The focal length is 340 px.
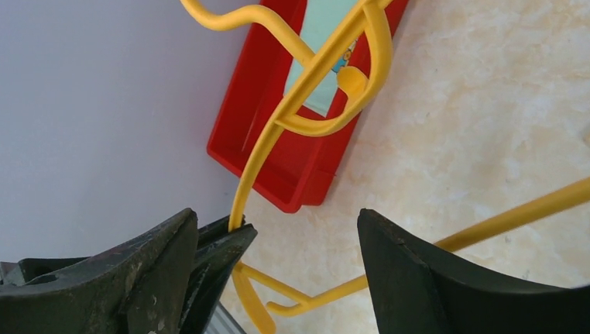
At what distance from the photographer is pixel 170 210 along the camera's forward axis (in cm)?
67.5

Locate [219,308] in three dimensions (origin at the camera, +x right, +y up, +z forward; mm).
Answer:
(-154, -287, 677)

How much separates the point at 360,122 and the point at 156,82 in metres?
0.363

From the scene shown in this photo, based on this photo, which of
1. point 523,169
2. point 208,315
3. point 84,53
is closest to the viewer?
point 208,315

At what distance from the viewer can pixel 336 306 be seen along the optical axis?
48.8cm

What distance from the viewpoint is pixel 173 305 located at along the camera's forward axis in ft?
0.375

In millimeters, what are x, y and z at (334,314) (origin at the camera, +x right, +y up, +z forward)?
(57, -215, 488)

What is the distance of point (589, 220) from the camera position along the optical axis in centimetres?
31.4

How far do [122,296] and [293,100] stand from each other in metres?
0.095

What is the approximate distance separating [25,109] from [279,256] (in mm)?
453

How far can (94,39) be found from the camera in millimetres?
509

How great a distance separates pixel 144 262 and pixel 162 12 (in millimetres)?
584

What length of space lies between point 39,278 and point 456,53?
1.574ft

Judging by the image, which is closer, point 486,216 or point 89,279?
point 89,279

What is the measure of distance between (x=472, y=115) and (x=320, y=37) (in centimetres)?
28.8

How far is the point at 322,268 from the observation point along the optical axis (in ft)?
1.702

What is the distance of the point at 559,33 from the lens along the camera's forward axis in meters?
0.359

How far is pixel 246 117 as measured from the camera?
69.9 cm

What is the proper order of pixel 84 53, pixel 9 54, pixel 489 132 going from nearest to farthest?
pixel 489 132, pixel 9 54, pixel 84 53

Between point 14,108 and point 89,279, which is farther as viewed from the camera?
point 14,108

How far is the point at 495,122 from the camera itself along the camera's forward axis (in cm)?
38.7

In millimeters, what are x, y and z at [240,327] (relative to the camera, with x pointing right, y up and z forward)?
(-103, -303, 628)

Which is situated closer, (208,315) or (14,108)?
(208,315)
